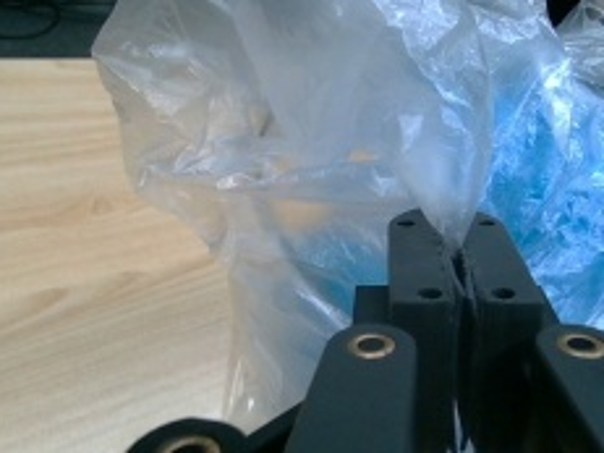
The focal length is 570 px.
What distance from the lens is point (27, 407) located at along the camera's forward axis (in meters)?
0.25

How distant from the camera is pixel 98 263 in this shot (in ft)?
1.04

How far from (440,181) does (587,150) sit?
0.04 metres

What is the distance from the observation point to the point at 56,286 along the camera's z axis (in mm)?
301

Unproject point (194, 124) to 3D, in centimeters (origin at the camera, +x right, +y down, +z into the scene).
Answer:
(-2.9, -2.8, 16.4)

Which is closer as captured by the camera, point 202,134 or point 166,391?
point 202,134

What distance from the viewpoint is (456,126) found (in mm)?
111

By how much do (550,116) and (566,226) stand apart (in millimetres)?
26

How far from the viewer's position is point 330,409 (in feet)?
0.20

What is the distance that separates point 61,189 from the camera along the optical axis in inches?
13.96

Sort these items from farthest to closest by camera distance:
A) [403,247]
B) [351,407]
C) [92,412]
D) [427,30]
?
[92,412], [427,30], [403,247], [351,407]

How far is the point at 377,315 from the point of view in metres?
0.09

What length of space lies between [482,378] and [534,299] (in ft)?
0.04

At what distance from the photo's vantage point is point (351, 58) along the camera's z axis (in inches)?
4.96

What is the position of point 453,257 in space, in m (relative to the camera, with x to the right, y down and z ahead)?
(0.027, 0.006, 0.098)

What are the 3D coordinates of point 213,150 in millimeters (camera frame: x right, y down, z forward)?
(-23, -20, 158)

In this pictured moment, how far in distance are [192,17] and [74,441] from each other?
0.18 metres

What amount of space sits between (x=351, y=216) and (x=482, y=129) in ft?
0.12

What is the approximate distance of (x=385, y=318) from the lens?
0.282 feet

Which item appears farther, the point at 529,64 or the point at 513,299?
the point at 529,64

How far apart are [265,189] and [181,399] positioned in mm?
161

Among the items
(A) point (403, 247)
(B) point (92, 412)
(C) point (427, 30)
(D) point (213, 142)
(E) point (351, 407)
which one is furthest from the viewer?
(B) point (92, 412)

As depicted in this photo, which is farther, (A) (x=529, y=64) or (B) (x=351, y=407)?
(A) (x=529, y=64)
